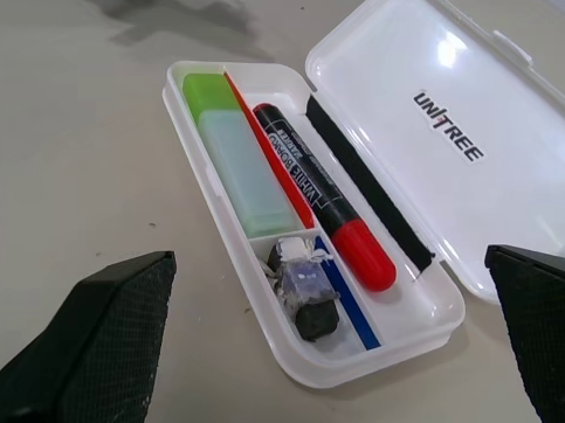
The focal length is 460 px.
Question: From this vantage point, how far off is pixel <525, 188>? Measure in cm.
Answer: Pixel <525, 188> is at a depth of 21.6 centimeters.

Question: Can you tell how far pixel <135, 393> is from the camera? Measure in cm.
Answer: The camera is separated from pixel <135, 393> by 7.7 centimeters.

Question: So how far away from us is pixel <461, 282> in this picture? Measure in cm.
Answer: The depth of pixel <461, 282> is 23.8 centimeters.

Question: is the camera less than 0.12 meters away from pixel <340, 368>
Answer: Nope

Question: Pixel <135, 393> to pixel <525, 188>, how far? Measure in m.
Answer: Pixel <135, 393> and pixel <525, 188> are 0.202 meters apart.

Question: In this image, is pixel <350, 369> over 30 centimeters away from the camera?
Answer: Nope

